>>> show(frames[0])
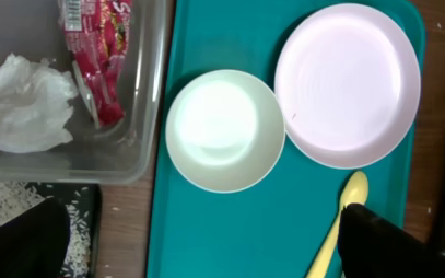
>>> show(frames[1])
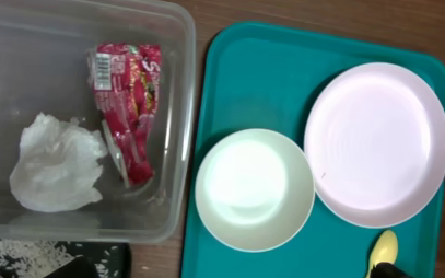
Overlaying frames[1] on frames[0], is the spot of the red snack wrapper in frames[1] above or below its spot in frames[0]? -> below
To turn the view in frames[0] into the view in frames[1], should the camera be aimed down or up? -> up
